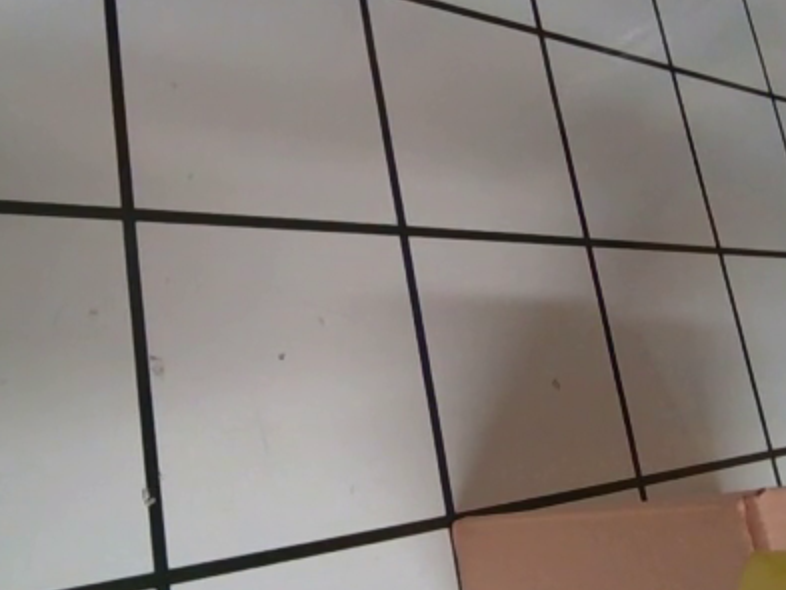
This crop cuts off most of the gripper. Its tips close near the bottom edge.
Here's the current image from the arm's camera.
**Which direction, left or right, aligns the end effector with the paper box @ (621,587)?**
Right

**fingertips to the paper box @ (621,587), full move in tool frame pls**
7.4 cm to the right; 8.6 cm down; 8.2 cm forward

